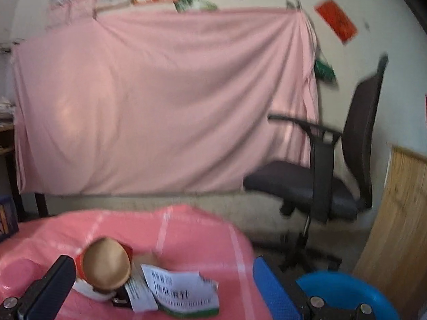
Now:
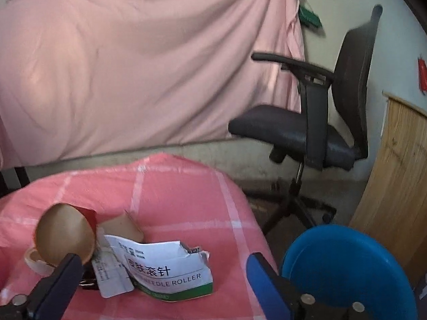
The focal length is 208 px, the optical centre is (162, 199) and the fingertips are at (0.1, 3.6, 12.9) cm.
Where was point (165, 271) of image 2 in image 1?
[185, 294]
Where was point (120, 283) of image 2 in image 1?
[148, 302]
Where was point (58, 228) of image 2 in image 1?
[101, 257]
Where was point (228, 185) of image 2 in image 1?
[238, 236]
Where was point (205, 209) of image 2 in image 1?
[217, 254]
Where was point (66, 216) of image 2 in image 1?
[109, 249]
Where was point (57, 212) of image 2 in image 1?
[103, 244]
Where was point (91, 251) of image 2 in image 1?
[126, 276]
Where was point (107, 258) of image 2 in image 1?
[138, 282]
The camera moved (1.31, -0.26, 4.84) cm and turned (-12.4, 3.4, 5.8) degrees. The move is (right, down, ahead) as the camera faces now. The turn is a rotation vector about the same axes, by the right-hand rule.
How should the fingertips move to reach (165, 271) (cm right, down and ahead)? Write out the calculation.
Match in image 1: (185, 294)
Lens distortion: too large to triangulate
Estimated depth ≈ 11.7 cm
Right of the camera ≈ 0.2 cm
Down from the camera ≈ 4.2 cm
Offset = (right, down, depth) - fingertips = (0.2, 4.2, 11.7) - (0.1, 3.6, 12.9) = (0.1, 0.6, -1.2) cm
Between the fingers? yes
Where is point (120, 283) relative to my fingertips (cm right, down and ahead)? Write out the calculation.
Match in image 1: (148, 302)
Lens distortion: too large to triangulate
Estimated depth ≈ 13.5 cm
Right of the camera ≈ -2.9 cm
Down from the camera ≈ 5.8 cm
Offset = (right, down, depth) - fingertips = (-2.9, 5.8, 13.5) - (0.1, 3.6, 12.9) = (-3.0, 2.2, 0.6) cm
Between the fingers? no
